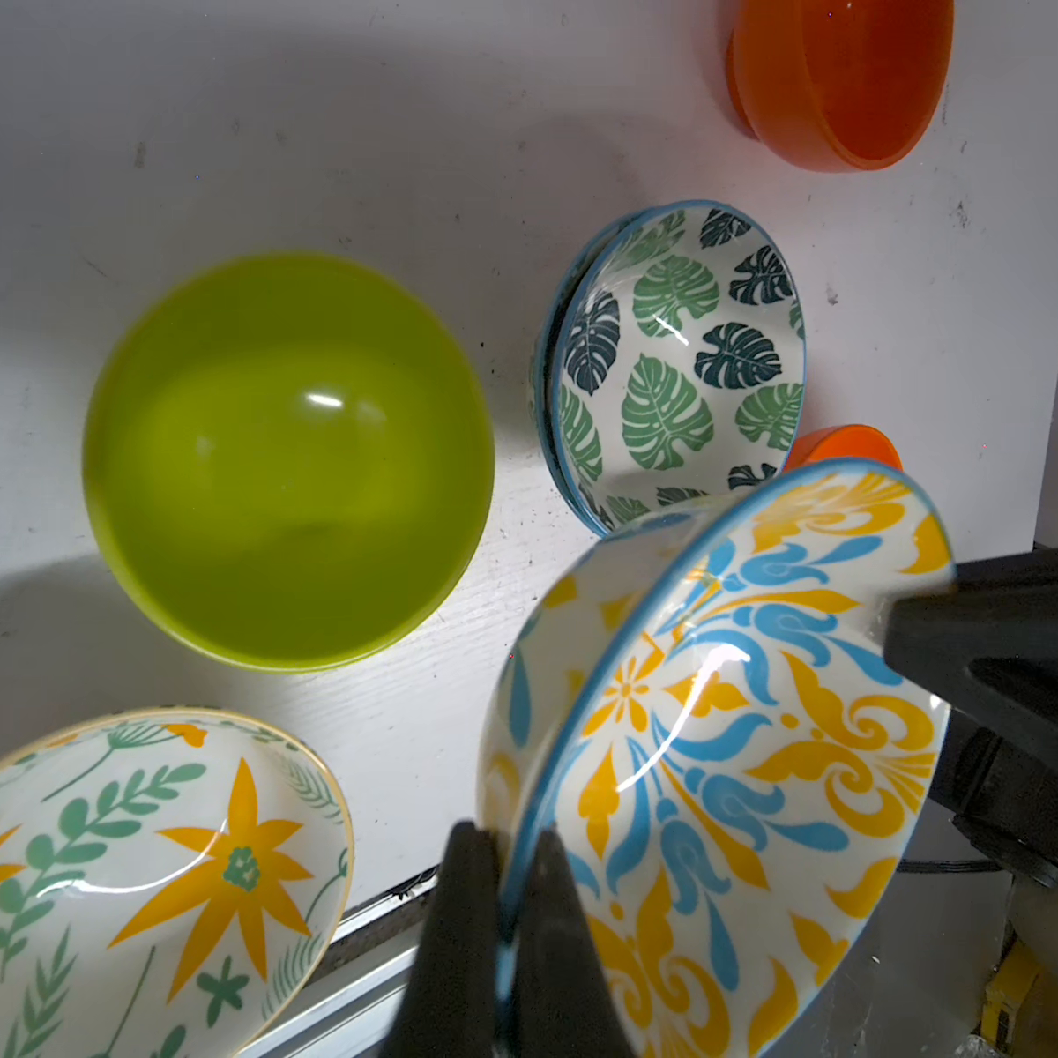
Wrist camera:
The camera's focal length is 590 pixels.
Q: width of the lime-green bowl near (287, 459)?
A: Looks like 10.7 cm.
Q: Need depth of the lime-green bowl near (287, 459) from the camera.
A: Approximately 20.6 cm.
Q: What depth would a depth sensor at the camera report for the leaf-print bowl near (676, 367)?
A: The leaf-print bowl near (676, 367) sits about 25.0 cm away.
